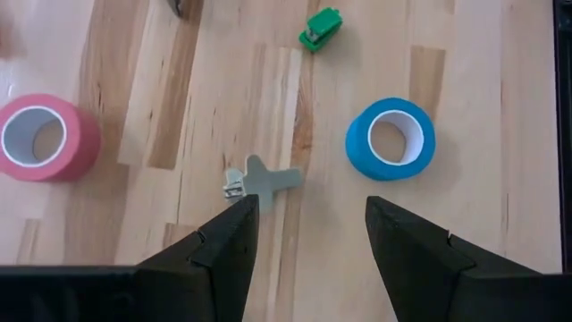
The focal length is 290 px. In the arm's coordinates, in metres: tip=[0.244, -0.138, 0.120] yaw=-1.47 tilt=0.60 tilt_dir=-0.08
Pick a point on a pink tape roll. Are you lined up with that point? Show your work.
Pink tape roll: pixel (34, 110)
Going straight down, the gripper lands at: (282, 225)
Error right in the picture ≈ -0.178 m
Error up in the picture ≈ 0.077 m
Picture right, in the arm's axes = (cos(yaw), sin(yaw)) = (cos(-1.47), sin(-1.47)) = (0.101, -0.995)
Picture up, in the arm's axes = (-sin(yaw), cos(yaw)) = (0.995, 0.101)
Move = error right × picture right + error up × picture up = -0.178 × (0.101, -0.995) + 0.077 × (0.995, 0.101) = (0.059, 0.185) m
Goal = tip + move = (0.244, -0.138) + (0.059, 0.185) = (0.303, 0.047) m
Distance to move = √(0.059² + 0.185²) = 0.194 m
Lined up (within 0.02 m)? 0.194 ≥ 0.02, so no
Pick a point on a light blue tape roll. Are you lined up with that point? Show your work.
Light blue tape roll: pixel (394, 111)
Going straight down, the gripper lands at: (282, 225)
Error right in the picture ≈ 0.081 m
Error up in the picture ≈ 0.082 m
Picture right, in the arm's axes = (cos(yaw), sin(yaw)) = (cos(-1.47), sin(-1.47)) = (0.101, -0.995)
Picture up, in the arm's axes = (-sin(yaw), cos(yaw)) = (0.995, 0.101)
Move = error right × picture right + error up × picture up = 0.081 × (0.101, -0.995) + 0.082 × (0.995, 0.101) = (0.090, -0.072) m
Goal = tip + move = (0.244, -0.138) + (0.090, -0.072) = (0.334, -0.210) m
Distance to move = √(0.090² + (-0.072)²) = 0.115 m
Lined up (within 0.02 m)? 0.115 ≥ 0.02, so no
